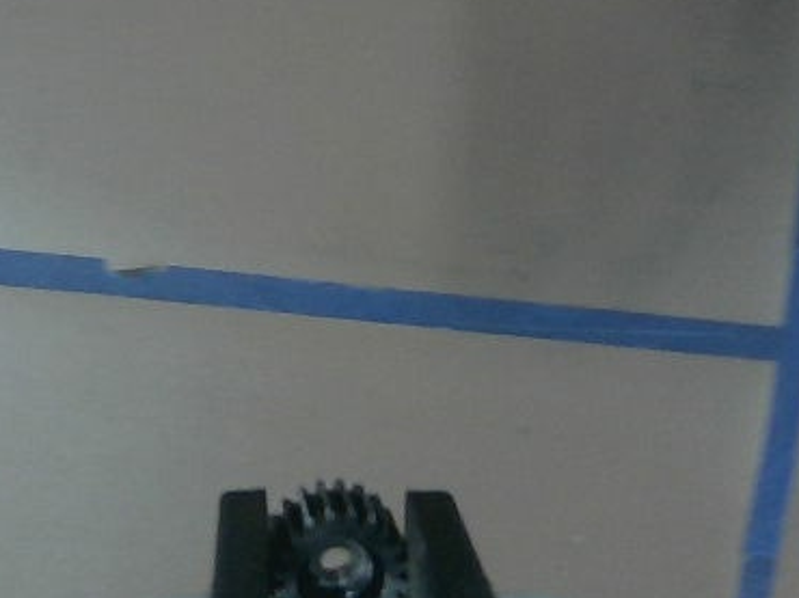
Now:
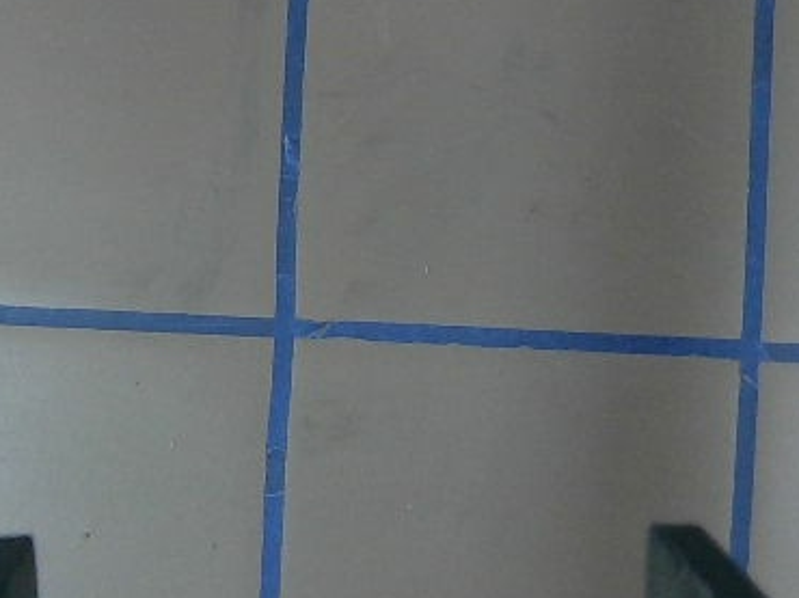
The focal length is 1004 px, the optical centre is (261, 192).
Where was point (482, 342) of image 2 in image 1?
out of view
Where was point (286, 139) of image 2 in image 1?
out of view
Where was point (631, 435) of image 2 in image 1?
out of view
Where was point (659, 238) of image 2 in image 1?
out of view
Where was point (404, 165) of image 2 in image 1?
out of view
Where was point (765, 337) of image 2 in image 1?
out of view
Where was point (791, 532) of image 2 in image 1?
out of view
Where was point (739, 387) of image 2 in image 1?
out of view
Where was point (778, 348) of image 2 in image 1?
out of view
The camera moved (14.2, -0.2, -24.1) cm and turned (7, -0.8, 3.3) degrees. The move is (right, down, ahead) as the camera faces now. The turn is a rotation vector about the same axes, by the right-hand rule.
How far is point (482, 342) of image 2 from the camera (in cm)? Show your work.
Match in image 1: out of view, so can't triangulate
Depth: about 51.1 cm
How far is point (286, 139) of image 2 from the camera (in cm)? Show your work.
Match in image 1: out of view, so can't triangulate
Depth: about 51.0 cm
